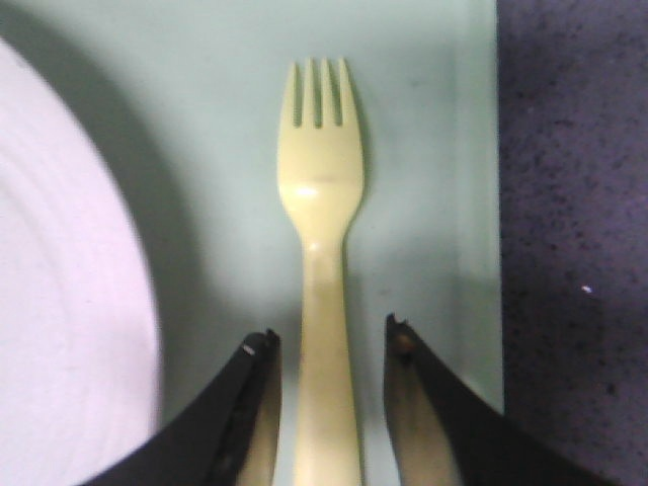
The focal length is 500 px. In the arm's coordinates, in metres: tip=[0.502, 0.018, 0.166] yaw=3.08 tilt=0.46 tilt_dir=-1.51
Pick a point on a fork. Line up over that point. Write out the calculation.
Fork: pixel (320, 177)
Spot straight below the gripper: (339, 347)
Offset right in the image ~ -0.004 m
Offset up in the image ~ 0.052 m
Image right, in the arm's axes = (cos(yaw), sin(yaw)) = (cos(3.08), sin(3.08)) = (-0.998, 0.062)
Image up, in the arm's axes = (-sin(yaw), cos(yaw)) = (-0.062, -0.998)
Move = offset right * image right + offset up * image up = -0.004 * (-0.998, 0.062) + 0.052 * (-0.062, -0.998) = (0.001, -0.052) m
New position = tip + move = (0.502, 0.018) + (0.001, -0.052) = (0.503, -0.034) m
Distance to move = sqrt(0.001**2 + (-0.052)**2) = 0.052 m
Lined up before moving (within 0.02 m)? 0.052 >= 0.02, so no
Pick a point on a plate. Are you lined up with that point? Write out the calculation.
Plate: pixel (79, 346)
Spot straight below the gripper: (339, 347)
Offset right in the image ~ -0.081 m
Offset up in the image ~ 0.002 m
Image right, in the arm's axes = (cos(yaw), sin(yaw)) = (cos(3.08), sin(3.08)) = (-0.998, 0.062)
Image up, in the arm's axes = (-sin(yaw), cos(yaw)) = (-0.062, -0.998)
Move = offset right * image right + offset up * image up = -0.081 * (-0.998, 0.062) + 0.002 * (-0.062, -0.998) = (0.081, -0.007) m
New position = tip + move = (0.502, 0.018) + (0.081, -0.007) = (0.583, 0.011) m
Distance to move = sqrt(0.081**2 + (-0.007)**2) = 0.081 m
Lined up (within 0.02 m)? 0.081 >= 0.02, so no
